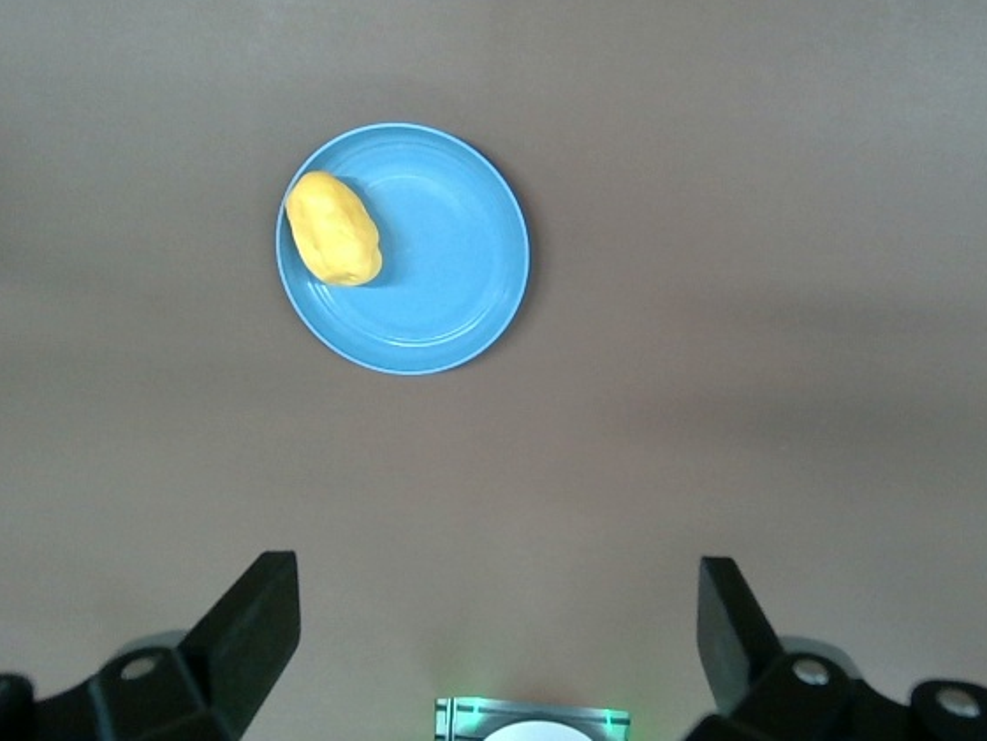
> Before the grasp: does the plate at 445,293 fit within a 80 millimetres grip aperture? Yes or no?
no
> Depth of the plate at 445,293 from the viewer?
21.9 inches
